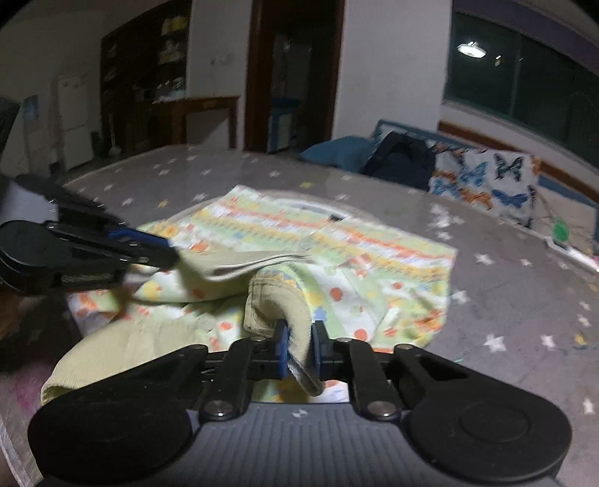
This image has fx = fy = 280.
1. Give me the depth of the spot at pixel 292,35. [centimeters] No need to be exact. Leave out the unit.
296
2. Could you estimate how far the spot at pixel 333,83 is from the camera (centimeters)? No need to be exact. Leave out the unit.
179
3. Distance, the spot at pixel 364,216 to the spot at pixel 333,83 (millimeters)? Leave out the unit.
1891
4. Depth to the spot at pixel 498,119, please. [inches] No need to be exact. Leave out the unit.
65
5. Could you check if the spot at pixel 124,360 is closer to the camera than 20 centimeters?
yes
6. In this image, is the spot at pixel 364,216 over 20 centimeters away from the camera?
yes
